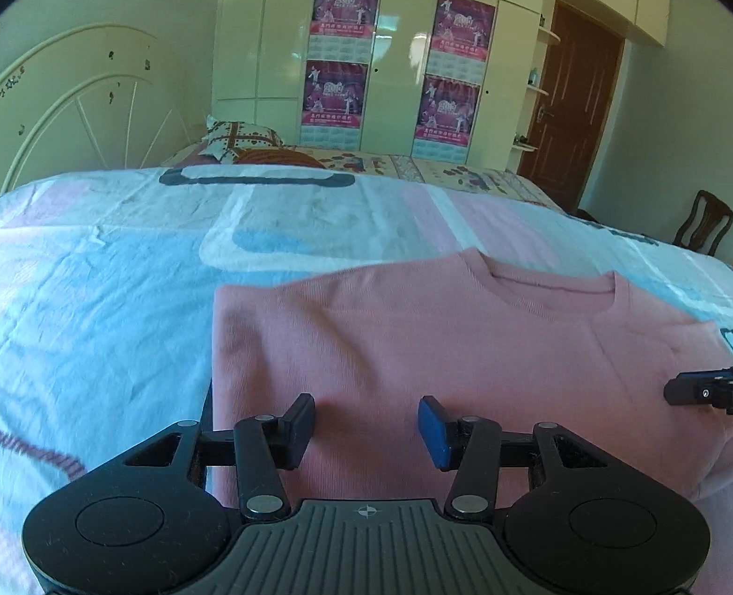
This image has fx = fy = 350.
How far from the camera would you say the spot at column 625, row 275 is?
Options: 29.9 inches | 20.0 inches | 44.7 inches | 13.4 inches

13.4 inches

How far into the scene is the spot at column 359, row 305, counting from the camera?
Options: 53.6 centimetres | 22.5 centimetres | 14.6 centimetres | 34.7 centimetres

22.5 centimetres

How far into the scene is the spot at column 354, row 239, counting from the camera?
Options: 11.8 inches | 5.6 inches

11.8 inches

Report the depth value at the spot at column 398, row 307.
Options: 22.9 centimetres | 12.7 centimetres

22.9 centimetres

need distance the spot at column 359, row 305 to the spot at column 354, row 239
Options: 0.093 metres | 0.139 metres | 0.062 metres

0.093 metres

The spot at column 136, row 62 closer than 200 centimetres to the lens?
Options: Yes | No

Yes

